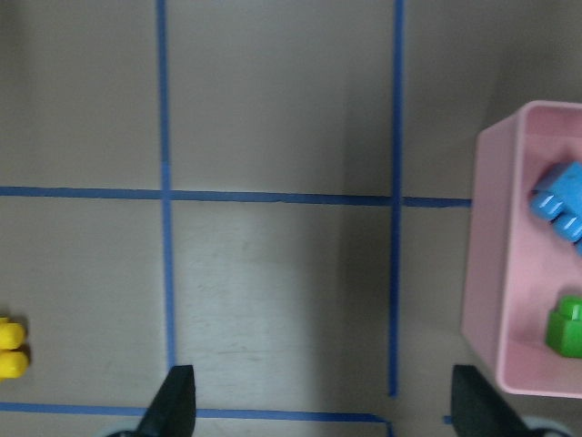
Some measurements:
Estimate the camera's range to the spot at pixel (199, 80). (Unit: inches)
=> 17.1 in, roughly.
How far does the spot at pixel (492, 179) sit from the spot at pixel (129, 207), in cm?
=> About 36.4 cm, straight-line.
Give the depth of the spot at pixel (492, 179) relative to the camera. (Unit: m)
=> Around 0.393 m.
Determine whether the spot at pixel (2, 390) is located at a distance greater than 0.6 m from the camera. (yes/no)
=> No.
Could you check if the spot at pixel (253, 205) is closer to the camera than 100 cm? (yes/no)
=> Yes.
